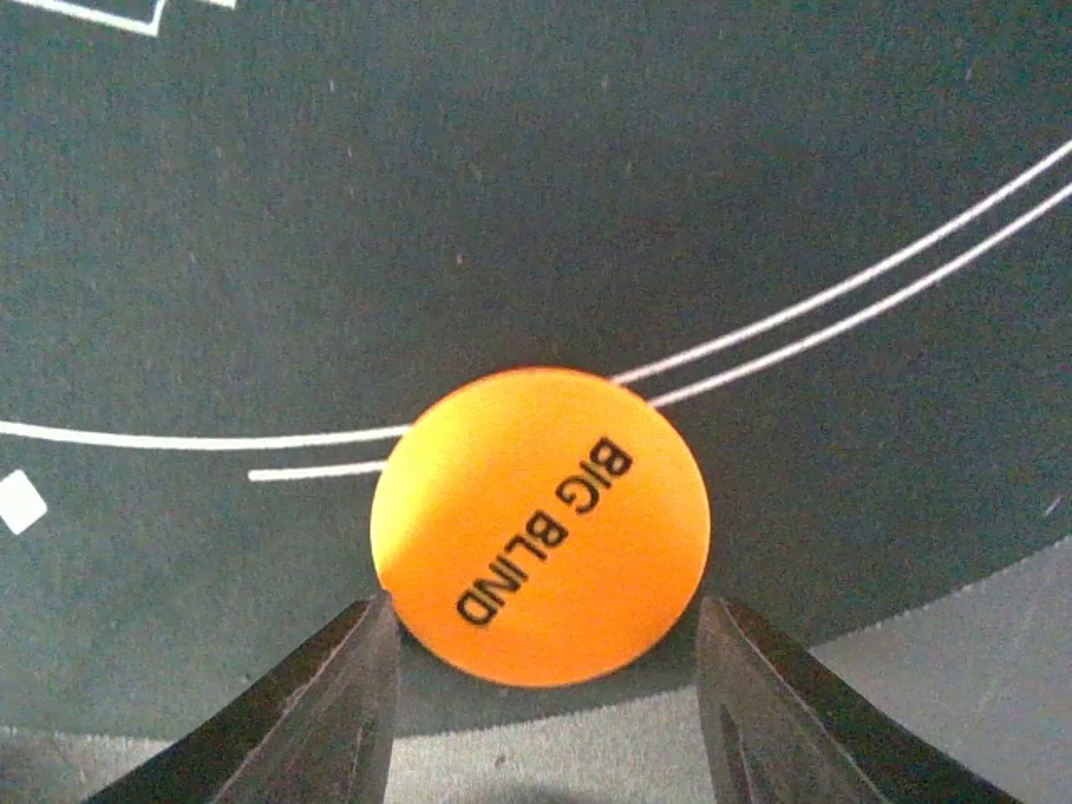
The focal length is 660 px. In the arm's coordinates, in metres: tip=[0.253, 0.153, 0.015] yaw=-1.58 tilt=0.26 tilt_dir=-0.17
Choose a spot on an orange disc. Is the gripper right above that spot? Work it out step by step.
Orange disc: at (541, 515)
Spot straight below the gripper: (547, 628)
Error right in the image ≈ 0.000 m
Error up in the image ≈ 0.018 m
Image right, in the arm's axes = (cos(yaw), sin(yaw)) = (cos(-1.58), sin(-1.58)) = (-0.009, -1.000)
Image up, in the arm's axes = (-sin(yaw), cos(yaw)) = (1.000, -0.009)
Move = error right · image right + error up · image up = 0.000 · (-0.009, -1.000) + 0.018 · (1.000, -0.009) = (0.018, 0.000) m
Target = tip + move = (0.253, 0.153) + (0.018, 0.000) = (0.271, 0.153) m
Length of the move = √(0.018² + 0.000²) = 0.018 m
Lined up (within 0.02 m)? 0.018 < 0.02, so yes
